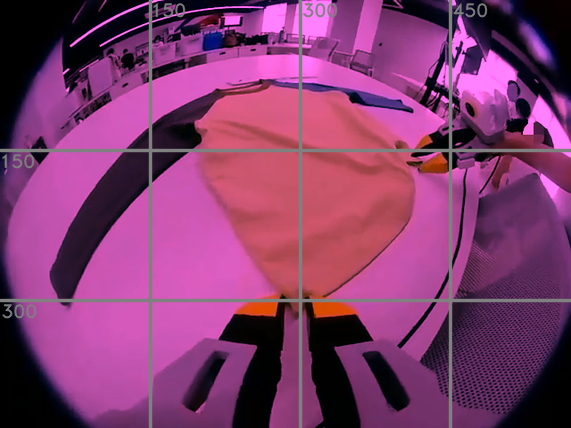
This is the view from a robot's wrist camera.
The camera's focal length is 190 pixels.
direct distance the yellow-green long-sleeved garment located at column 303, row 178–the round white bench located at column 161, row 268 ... 155 millimetres
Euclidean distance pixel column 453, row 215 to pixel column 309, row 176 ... 209 millimetres
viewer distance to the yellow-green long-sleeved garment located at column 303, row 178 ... 185 millimetres
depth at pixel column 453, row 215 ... 191 millimetres
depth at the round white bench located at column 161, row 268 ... 118 millimetres
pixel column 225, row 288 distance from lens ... 119 millimetres
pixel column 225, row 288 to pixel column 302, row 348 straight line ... 67 millimetres
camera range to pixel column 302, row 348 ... 101 millimetres
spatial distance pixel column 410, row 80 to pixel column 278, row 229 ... 2627 millimetres
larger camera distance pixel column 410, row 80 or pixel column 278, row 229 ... Pixel column 410, row 80
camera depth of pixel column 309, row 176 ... 188 millimetres
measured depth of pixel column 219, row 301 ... 113 millimetres
